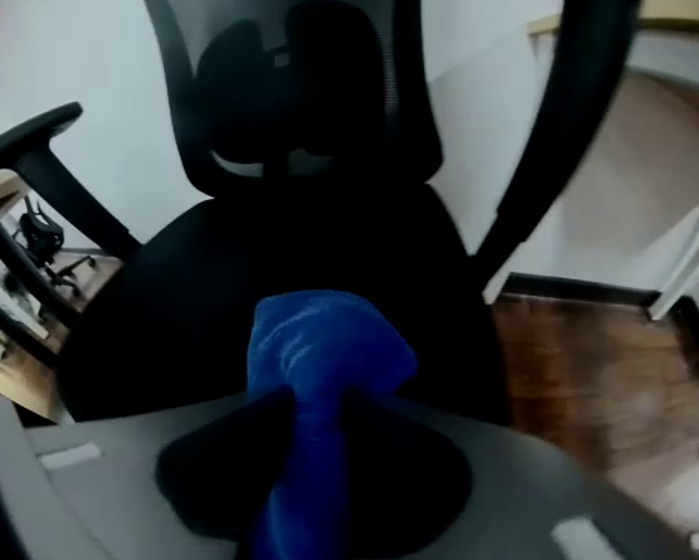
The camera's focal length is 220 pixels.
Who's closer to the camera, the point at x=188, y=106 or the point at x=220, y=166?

The point at x=188, y=106.

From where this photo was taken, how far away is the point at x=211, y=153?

0.357 meters.

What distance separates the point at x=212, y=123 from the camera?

0.315 meters.

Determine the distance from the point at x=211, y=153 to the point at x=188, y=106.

0.099 meters.

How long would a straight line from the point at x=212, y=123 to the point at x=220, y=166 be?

0.089 meters.

